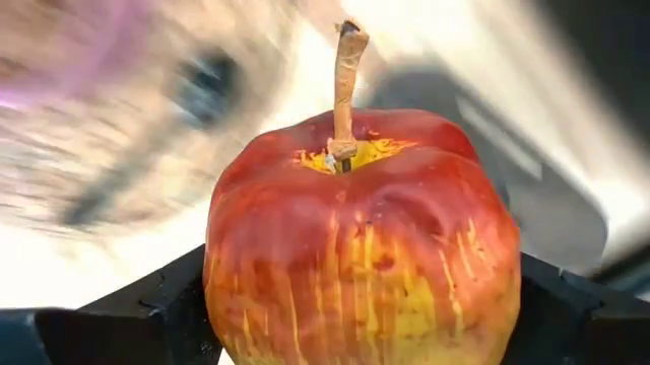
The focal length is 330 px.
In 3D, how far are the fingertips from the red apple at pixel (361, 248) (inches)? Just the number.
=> 2.0
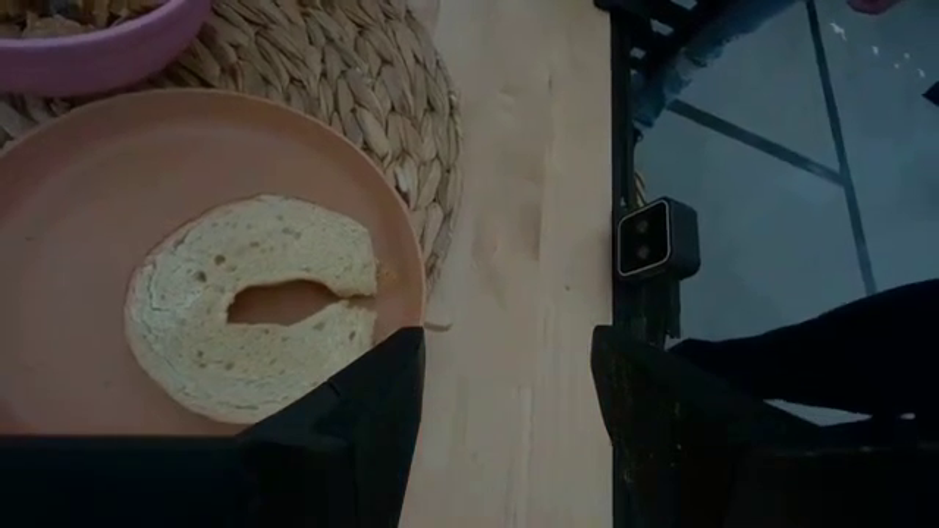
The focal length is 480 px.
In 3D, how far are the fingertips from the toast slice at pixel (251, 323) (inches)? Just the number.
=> 5.5
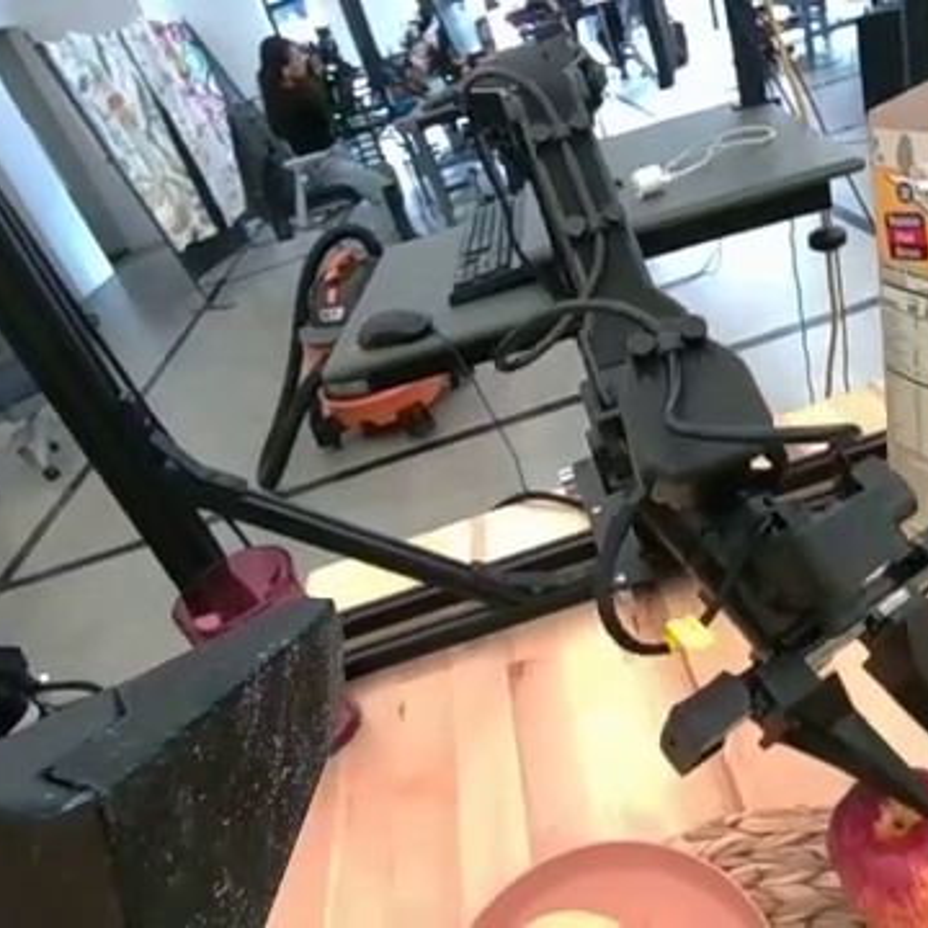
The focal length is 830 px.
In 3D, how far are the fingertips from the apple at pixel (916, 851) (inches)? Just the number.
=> 13.1
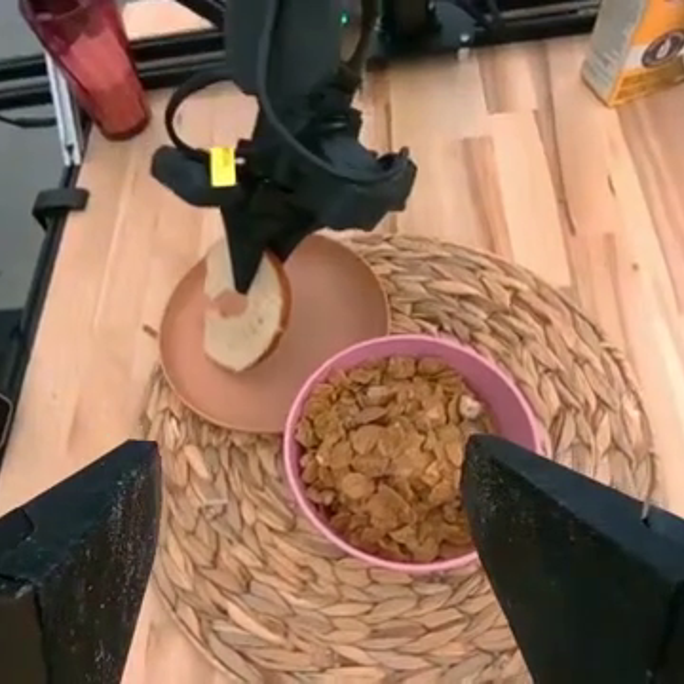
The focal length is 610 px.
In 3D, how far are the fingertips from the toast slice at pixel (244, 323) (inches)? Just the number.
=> 14.5
